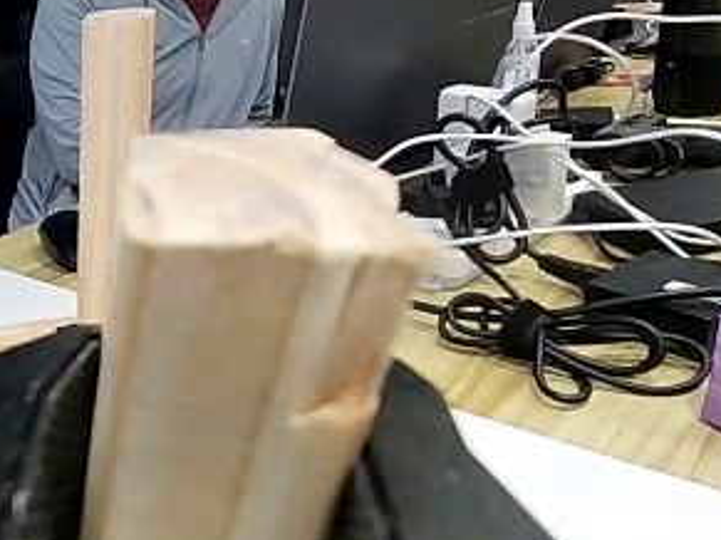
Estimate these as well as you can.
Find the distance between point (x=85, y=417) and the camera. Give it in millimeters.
75 millimeters
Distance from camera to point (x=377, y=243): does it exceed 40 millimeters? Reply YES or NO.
YES
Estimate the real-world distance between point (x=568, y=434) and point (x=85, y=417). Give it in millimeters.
364 millimeters
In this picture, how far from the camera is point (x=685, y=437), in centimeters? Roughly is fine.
40 centimeters
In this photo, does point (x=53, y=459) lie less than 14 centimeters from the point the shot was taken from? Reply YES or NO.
YES
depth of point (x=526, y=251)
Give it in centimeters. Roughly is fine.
58 centimeters
